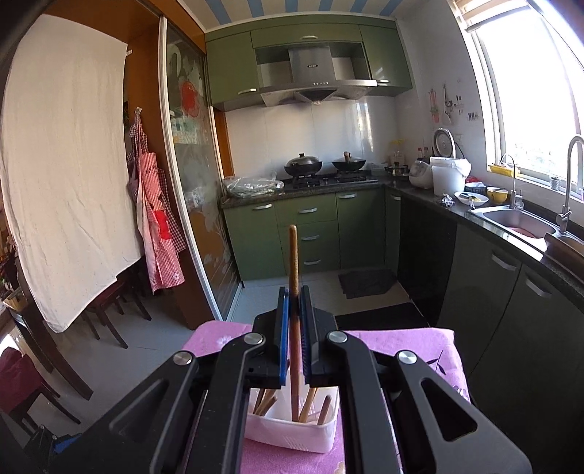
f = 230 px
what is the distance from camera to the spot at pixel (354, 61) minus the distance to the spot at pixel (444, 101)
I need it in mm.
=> 417 mm
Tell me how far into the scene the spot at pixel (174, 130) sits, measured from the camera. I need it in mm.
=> 1056 mm
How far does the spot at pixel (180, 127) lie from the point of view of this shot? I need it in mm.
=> 1119 mm
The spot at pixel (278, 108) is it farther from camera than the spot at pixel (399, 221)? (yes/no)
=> yes
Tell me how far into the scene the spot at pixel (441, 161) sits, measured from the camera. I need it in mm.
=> 962 mm
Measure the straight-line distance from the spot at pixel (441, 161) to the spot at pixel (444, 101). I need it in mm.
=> 757 mm
